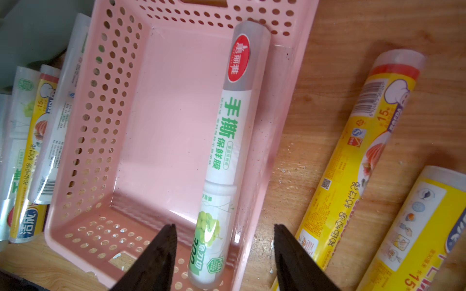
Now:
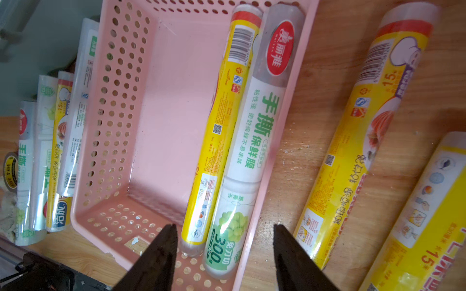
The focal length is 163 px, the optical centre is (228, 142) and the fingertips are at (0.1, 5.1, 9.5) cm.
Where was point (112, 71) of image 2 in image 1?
[103, 74]
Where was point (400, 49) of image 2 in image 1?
[393, 89]
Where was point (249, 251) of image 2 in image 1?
[244, 267]
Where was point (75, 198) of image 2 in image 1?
[52, 209]
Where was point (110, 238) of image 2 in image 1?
[91, 255]
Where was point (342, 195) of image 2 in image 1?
[337, 219]
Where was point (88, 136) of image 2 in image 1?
[72, 140]
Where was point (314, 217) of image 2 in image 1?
[309, 238]
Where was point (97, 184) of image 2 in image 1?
[78, 194]
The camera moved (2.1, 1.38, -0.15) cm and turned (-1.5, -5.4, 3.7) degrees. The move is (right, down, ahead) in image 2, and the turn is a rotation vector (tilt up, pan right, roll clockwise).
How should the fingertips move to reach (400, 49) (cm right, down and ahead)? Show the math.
In image 1: (393, 89)
Lens distortion: small
Without the rotation = (393, 89) rotated by (1.5, 5.4, -3.7) degrees = (425, 66)
Shift in x = 425 - 400 = 25 px
Pixels from centre = 425 - 228 = 197 px
Depth = (focal length × move right - pixels from centre × move ahead) / shift = (163 × 2.1 - 197 × (-0.15)) / 25 = (342.3 - (-29.55)) / 25 = 371.85 / 25 = 14.9 cm
Right of the camera ≈ 15.8 cm
Down from the camera ≈ -8.0 cm
From the fingertips = (right, down, depth) - fingertips = (15.8, -8.0, 14.9) - (0.1, 5.1, 9.5) = (15.7, -13.1, 5.4) cm
Between the fingers? no
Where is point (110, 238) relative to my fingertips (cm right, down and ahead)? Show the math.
In image 1: (91, 255)
Lens distortion: small
Without the rotation = (91, 255) rotated by (1.5, 5.4, -3.7) degrees = (124, 249)
Shift in x = 124 - 110 = 14 px
Pixels from centre = 124 - 228 = -104 px
Depth = (focal length × move right - pixels from centre × move ahead) / shift = (163 × 2.1 - (-104) × (-0.15)) / 14 = (342.3 - 15.6) / 14 = 326.7 / 14 = 23.3 cm
Right of the camera ≈ -16.9 cm
Down from the camera ≈ 12.9 cm
From the fingertips = (right, down, depth) - fingertips = (-16.9, 12.9, 23.3) - (0.1, 5.1, 9.5) = (-17.0, 7.8, 13.8) cm
Between the fingers? no
